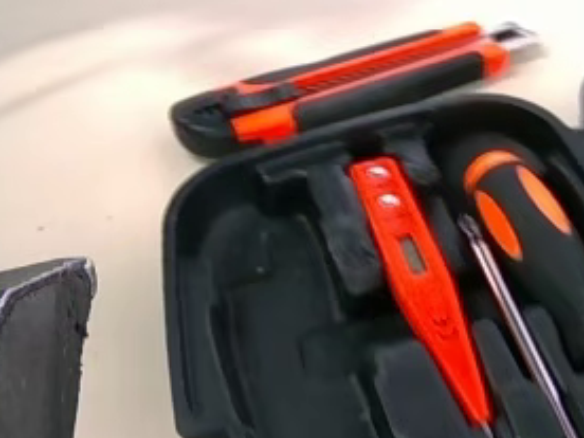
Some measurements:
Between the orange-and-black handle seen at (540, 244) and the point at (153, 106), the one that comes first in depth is the orange-and-black handle seen at (540, 244).
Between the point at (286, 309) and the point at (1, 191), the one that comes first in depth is the point at (286, 309).
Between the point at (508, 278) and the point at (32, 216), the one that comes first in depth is the point at (508, 278).
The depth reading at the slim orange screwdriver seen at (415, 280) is 252 mm.
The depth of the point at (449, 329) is 240 mm.
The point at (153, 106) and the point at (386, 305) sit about 155 mm from each other.
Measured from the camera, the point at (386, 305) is 263 mm away.
